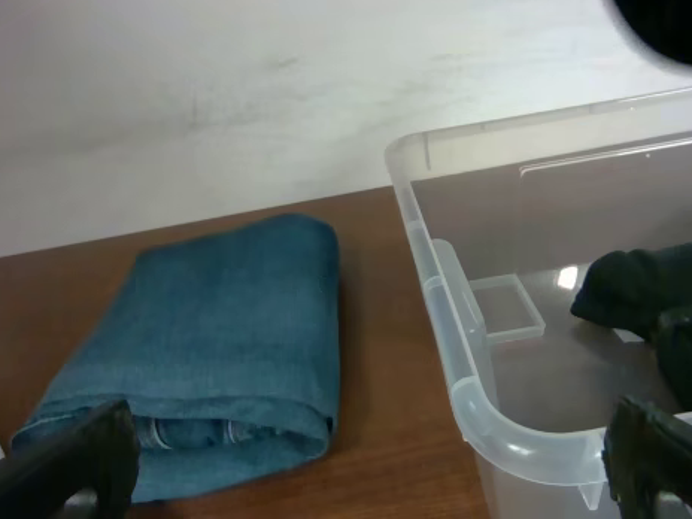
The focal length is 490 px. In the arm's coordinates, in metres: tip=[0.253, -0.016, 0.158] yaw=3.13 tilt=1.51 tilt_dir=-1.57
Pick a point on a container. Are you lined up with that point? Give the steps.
Container: pixel (539, 191)
Where the gripper would land if lowered straight down: below the picture
Gap right in the picture ~ 0.114 m
Gap up in the picture ~ 0.282 m
Picture right, in the arm's axes = (cos(yaw), sin(yaw)) = (cos(3.13), sin(3.13)) = (-1.000, 0.012)
Picture up, in the arm's axes = (-sin(yaw), cos(yaw)) = (-0.012, -1.000)
Move = gap right * picture right + gap up * picture up = 0.114 * (-1.000, 0.012) + 0.282 * (-0.012, -1.000) = (-0.117, -0.281) m
New position = tip + move = (0.253, -0.016) + (-0.117, -0.281) = (0.136, -0.297) m
Length of the move = sqrt((-0.117)**2 + (-0.281)**2) = 0.304 m
Lined up (within 0.02 m)? 0.304 >= 0.02, so no
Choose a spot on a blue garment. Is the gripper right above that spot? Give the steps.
Blue garment: pixel (211, 348)
Where the gripper would land if lowered straight down: below the picture
Gap right in the picture ~ -0.127 m
Gap up in the picture ~ 0.177 m
Picture right, in the arm's axes = (cos(yaw), sin(yaw)) = (cos(3.13), sin(3.13)) = (-1.000, 0.012)
Picture up, in the arm's axes = (-sin(yaw), cos(yaw)) = (-0.012, -1.000)
Move = gap right * picture right + gap up * picture up = -0.127 * (-1.000, 0.012) + 0.177 * (-0.012, -1.000) = (0.125, -0.179) m
New position = tip + move = (0.253, -0.016) + (0.125, -0.179) = (0.378, -0.195) m
Length of the move = sqrt(0.125**2 + (-0.179)**2) = 0.218 m
Lined up (within 0.02 m)? 0.218 >= 0.02, so no
